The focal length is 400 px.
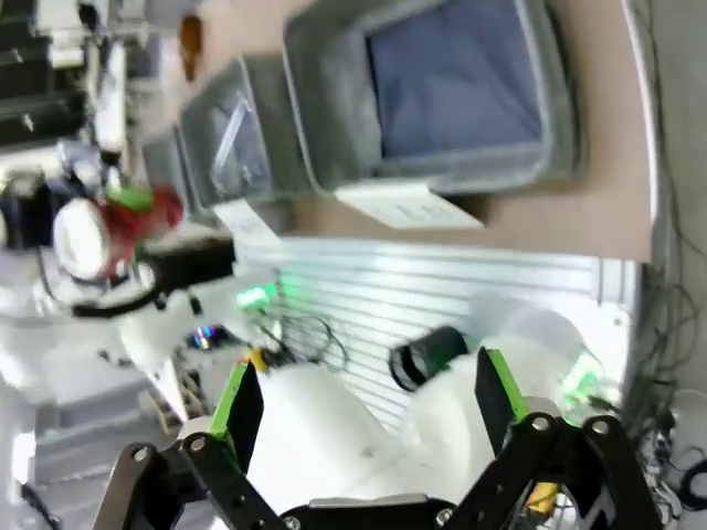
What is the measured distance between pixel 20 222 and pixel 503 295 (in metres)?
0.571

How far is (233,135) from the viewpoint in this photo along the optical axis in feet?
2.389

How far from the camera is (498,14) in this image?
0.308 m

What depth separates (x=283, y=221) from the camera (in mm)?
639

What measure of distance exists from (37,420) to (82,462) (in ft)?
4.466

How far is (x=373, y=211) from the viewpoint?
42.9 cm

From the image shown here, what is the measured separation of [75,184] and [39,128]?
230.25 inches

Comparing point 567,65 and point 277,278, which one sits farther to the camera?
point 277,278

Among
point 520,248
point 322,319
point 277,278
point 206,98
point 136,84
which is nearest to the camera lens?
point 520,248

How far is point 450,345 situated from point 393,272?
17.1 cm

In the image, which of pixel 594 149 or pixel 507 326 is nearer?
pixel 594 149

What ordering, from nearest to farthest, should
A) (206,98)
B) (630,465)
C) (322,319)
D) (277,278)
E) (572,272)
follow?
(630,465) → (572,272) → (206,98) → (322,319) → (277,278)

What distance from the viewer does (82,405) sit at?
4684 mm

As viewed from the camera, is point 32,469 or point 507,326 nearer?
point 507,326

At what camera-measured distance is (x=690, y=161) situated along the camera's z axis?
0.624 metres

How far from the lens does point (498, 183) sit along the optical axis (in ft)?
0.919

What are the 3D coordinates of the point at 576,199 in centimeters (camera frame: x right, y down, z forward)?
(19.4, -6.4, 31.1)

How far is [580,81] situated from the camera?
0.278 m

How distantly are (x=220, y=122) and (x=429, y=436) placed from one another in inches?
26.78

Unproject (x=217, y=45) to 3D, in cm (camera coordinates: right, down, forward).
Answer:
(-29.9, -49.7, 75.4)

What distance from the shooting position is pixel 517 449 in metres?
0.088

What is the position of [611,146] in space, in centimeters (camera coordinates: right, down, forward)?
(21.3, -10.4, 27.4)

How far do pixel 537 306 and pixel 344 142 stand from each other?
12.77 inches
